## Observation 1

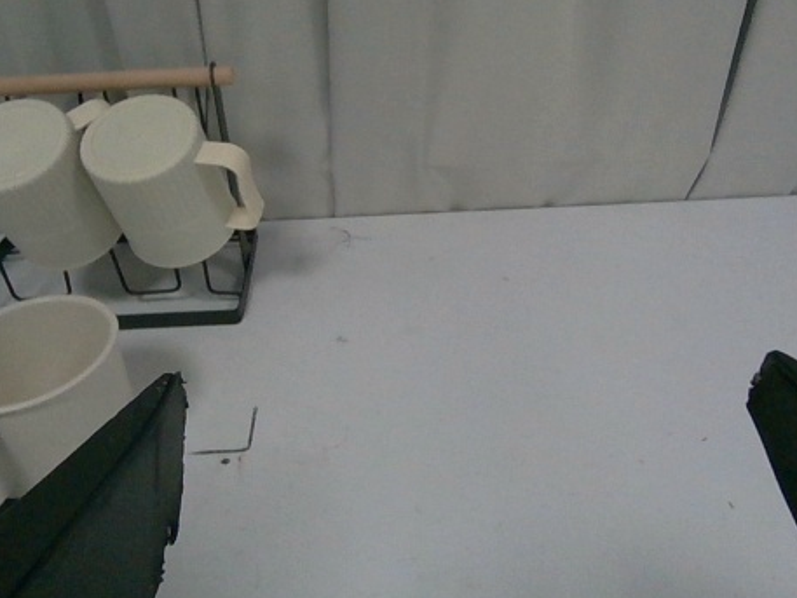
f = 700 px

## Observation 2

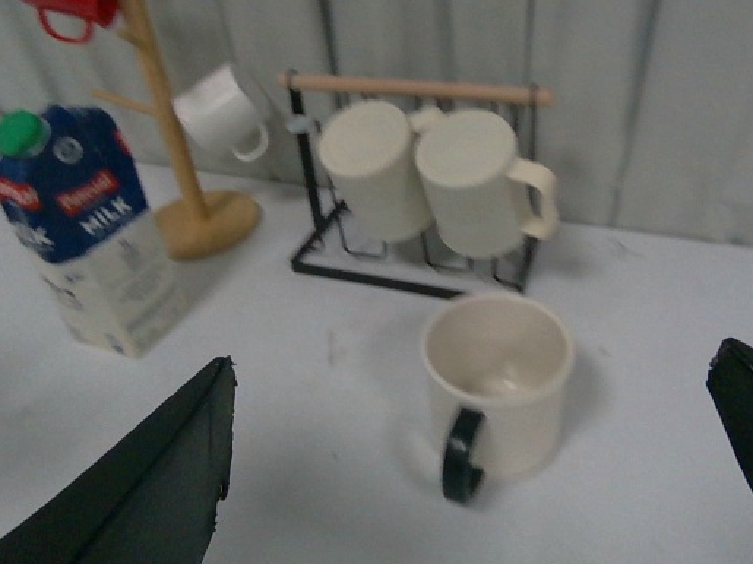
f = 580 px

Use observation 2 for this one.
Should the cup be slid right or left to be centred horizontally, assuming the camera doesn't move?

left

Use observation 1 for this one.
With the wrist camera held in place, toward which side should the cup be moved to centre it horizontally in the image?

right

